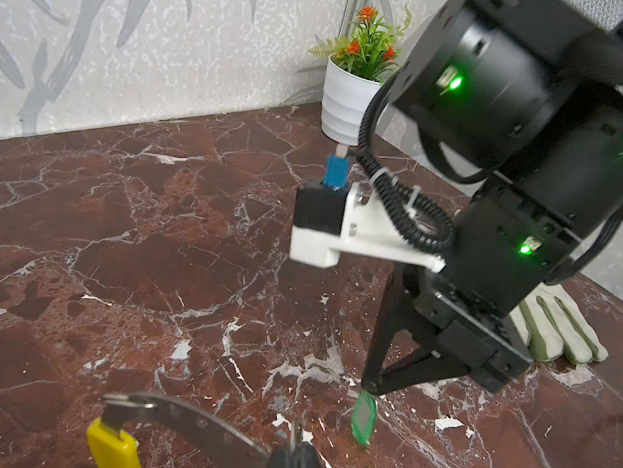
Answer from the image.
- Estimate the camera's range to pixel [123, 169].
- About 481 mm
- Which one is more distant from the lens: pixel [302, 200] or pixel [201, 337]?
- Pixel [201, 337]
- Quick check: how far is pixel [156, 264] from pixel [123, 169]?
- About 168 mm
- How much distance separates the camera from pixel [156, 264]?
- About 381 mm
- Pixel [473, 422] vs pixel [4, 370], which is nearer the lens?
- Pixel [4, 370]
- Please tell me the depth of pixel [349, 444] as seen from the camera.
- About 299 mm
